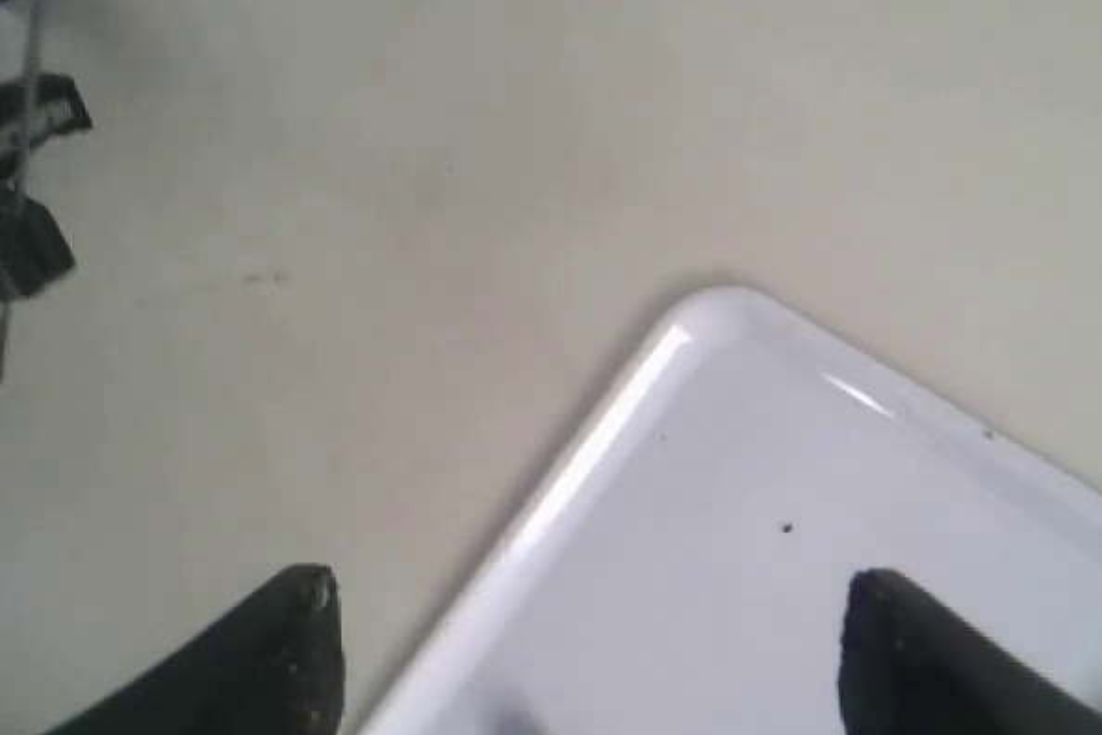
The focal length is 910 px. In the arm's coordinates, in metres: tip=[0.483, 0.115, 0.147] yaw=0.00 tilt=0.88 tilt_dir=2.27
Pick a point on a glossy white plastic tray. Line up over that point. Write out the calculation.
Glossy white plastic tray: at (644, 628)
Going straight down, the gripper lands at: (963, 638)
Offset right in the image ≈ -0.102 m
Offset up in the image ≈ 0.002 m
Image right, in the arm's axes = (cos(yaw), sin(yaw)) = (cos(0.00), sin(0.00)) = (1.000, 0.000)
Image up, in the arm's axes = (-sin(yaw), cos(yaw)) = (0.000, 1.000)
Move = offset right · image right + offset up · image up = -0.102 · (1.000, 0.000) + 0.002 · (0.000, 1.000) = (-0.102, 0.002) m
Target = tip + move = (0.483, 0.115) + (-0.102, 0.002) = (0.381, 0.117) m
Length of the move = √((-0.102)² + 0.002²) = 0.102 m
Lined up to begin with (within 0.02 m)? 0.102 ≥ 0.02, so no
